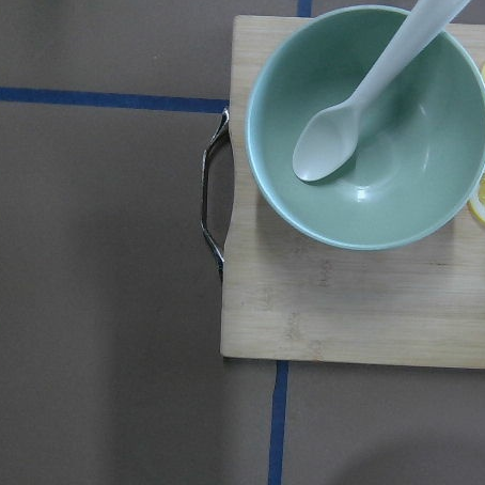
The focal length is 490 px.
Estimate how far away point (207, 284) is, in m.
0.357
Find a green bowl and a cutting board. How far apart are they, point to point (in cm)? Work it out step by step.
Green bowl: at (369, 126), depth ≈ 32.6 cm
Cutting board: at (319, 317), depth ≈ 34.9 cm
Gap in the image plane ≈ 13.3 cm
Depth gap = 34.9 − 32.6 = 2.3 cm
Total distance = √(gap in the image plane² + depth gap²) = √(13.3² + 2.3²) = 13.5 cm
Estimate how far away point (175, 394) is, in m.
0.359
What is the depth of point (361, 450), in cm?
36.0
